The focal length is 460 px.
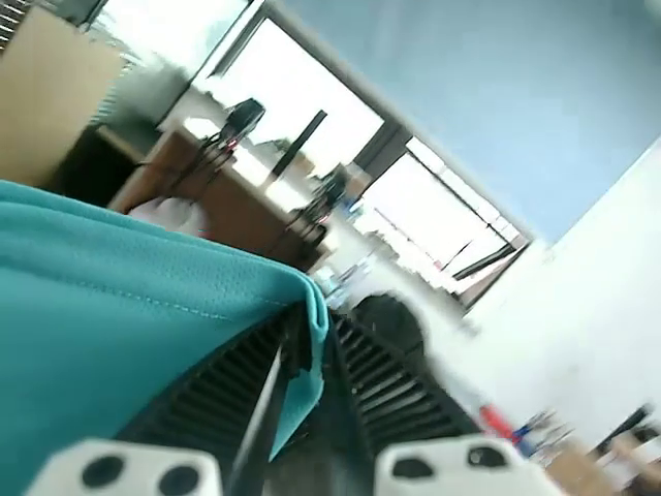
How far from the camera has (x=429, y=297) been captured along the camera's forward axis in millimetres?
2897

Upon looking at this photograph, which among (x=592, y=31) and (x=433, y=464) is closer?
(x=433, y=464)

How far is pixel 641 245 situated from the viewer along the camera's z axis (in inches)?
108.38

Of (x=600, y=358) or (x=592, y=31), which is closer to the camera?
(x=592, y=31)

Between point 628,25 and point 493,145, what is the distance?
90.5 cm

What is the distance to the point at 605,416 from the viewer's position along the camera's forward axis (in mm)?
2955

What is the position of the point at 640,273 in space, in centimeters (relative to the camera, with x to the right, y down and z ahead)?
(178.9, 14.9, 278.9)

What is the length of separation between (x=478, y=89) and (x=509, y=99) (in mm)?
176

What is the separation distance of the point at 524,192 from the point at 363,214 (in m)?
0.927

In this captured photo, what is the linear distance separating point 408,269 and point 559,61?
139.1 cm

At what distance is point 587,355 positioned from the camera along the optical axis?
290.2 centimetres

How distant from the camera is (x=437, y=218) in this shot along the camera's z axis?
9.278 ft

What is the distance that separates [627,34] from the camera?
2.436 meters

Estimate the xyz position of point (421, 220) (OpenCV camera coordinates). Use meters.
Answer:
(0.493, -0.169, 2.836)

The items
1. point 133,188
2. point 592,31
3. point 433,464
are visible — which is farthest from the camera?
point 592,31

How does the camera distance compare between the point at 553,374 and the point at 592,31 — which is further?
the point at 553,374

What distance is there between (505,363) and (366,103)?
180.2cm

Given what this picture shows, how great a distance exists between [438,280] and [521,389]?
880mm

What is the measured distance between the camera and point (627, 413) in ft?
9.654

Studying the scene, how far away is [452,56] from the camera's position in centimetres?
247.9

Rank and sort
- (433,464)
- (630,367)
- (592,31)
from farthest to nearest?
(630,367), (592,31), (433,464)

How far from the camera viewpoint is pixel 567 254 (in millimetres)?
2790

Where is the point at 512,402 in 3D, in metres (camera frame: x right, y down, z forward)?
(1.095, 0.982, 2.980)
